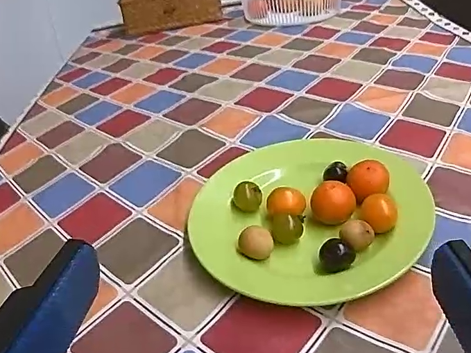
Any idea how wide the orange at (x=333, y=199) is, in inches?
About 1.5 in across.

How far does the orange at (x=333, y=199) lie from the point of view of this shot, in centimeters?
35.4 cm or so.

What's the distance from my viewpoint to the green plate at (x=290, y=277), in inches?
12.3 in or so.

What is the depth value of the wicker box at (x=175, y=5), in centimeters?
Depth: 100.0 cm.

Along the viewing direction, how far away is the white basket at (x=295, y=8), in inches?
Roughly 37.3 in from the viewpoint.

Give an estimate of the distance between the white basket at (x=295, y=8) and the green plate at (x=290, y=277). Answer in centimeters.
Estimated: 74.2 cm.

